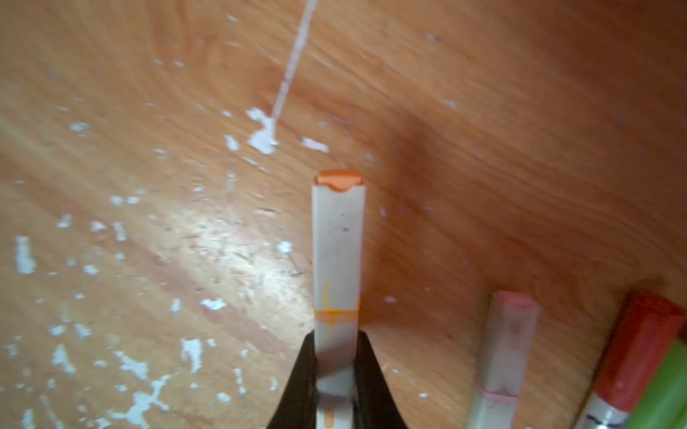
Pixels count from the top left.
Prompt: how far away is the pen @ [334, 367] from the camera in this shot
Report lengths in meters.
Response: About 0.073 meters from the camera.

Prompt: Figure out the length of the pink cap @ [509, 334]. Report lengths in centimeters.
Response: Roughly 4.0 centimeters at its longest.

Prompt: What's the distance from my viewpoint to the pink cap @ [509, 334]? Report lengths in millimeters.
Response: Estimated at 92 millimeters.

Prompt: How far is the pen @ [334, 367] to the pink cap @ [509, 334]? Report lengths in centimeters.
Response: Close to 7.0 centimeters.

